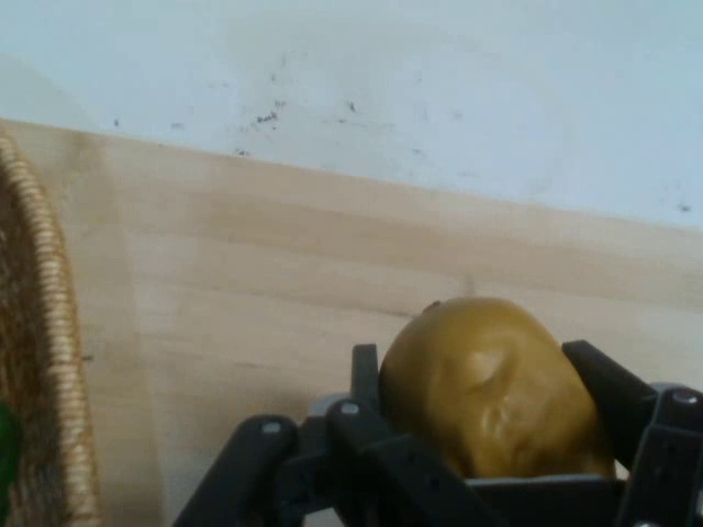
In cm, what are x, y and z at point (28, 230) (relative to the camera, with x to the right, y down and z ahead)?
(-10.8, -1.1, 22.3)

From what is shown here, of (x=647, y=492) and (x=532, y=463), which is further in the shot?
(x=532, y=463)

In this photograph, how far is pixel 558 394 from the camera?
0.150 meters

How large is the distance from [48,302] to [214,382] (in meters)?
0.096

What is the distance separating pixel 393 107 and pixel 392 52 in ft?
0.105

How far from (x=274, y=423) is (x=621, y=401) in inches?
3.05

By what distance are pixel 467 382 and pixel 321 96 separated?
24.8 cm

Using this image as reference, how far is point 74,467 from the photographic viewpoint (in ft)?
0.626

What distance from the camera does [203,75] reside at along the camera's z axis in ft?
1.150

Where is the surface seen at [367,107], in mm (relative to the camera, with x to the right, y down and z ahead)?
(8, -86, 366)

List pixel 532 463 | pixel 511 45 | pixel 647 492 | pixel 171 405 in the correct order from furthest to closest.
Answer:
pixel 511 45
pixel 171 405
pixel 532 463
pixel 647 492

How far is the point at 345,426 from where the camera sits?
0.412ft

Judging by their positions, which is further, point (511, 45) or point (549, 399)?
point (511, 45)

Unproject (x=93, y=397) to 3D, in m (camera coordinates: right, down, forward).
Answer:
(-0.107, 0.056, 0.277)

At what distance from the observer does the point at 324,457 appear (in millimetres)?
129

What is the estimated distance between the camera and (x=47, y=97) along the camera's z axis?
33.2cm

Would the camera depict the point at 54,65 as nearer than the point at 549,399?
No

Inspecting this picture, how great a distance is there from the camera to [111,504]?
260mm

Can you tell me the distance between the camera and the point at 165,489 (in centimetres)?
26.7

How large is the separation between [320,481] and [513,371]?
5.0 cm

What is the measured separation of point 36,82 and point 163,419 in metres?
0.181

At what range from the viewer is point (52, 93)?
0.333 m

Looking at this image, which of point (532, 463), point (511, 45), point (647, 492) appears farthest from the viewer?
point (511, 45)
